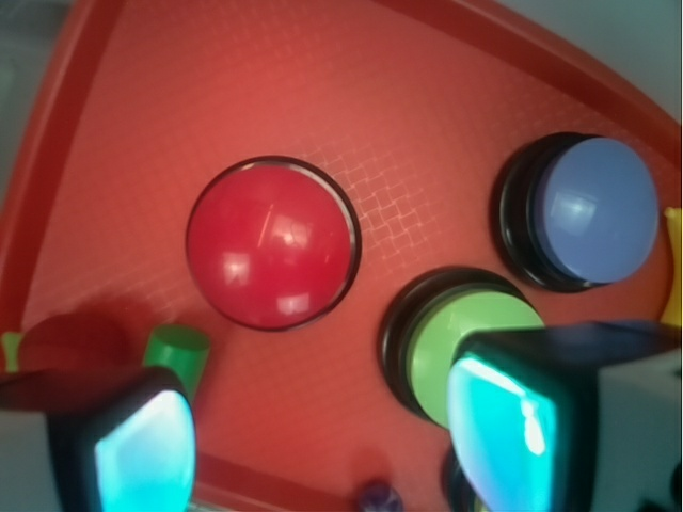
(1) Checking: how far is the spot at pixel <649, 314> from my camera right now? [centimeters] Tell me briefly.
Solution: 20.4 cm, roughly.
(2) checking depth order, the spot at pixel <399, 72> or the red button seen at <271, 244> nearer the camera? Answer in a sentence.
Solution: I'd say the red button seen at <271, 244>.
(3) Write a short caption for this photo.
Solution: Colorful buttons and small items lie on a red surface beneath a gripper.
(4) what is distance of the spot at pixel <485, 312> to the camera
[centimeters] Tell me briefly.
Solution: Maybe 15.7 cm.
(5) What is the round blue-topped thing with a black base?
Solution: A push button
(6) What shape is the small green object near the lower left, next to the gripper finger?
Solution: It is shaped like a cylinder.
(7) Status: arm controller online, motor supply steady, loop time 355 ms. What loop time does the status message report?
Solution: The reported loop time is 355 ms.
